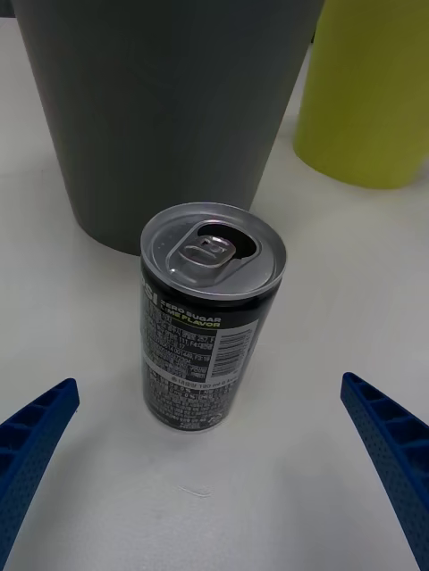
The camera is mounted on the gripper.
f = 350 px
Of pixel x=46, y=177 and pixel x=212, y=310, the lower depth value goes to pixel x=212, y=310.
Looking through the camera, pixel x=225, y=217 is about 14.0 cm away.
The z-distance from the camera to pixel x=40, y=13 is 16.0 cm.
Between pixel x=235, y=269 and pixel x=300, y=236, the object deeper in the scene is pixel x=300, y=236.
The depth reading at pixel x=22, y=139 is 37.0 cm.
